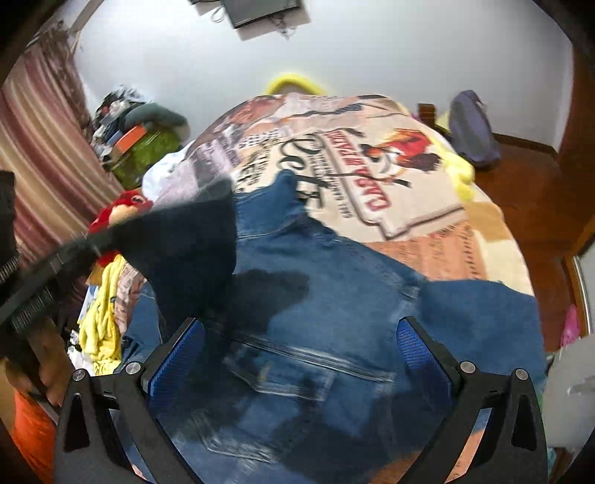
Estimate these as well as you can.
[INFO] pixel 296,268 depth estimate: 29.7 centimeters.
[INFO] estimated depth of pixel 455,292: 18.4 centimeters.
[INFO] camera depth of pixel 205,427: 17.4 centimeters.
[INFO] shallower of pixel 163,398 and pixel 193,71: Pixel 163,398.
